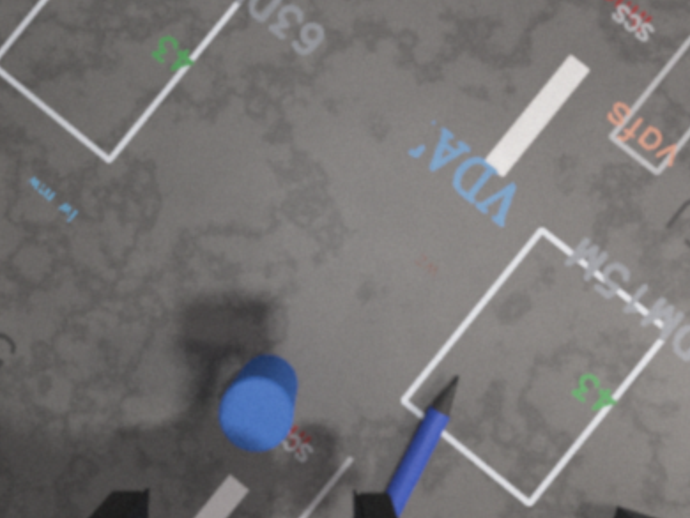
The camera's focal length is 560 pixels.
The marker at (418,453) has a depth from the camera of 12 inches.
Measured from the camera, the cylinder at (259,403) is 10 inches away.
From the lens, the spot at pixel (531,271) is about 13 inches away.
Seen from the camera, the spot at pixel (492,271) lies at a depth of 13 inches.
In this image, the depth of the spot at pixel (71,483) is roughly 12 inches.
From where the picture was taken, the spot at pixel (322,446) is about 12 inches away.
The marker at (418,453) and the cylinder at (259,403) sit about 4 inches from each other.
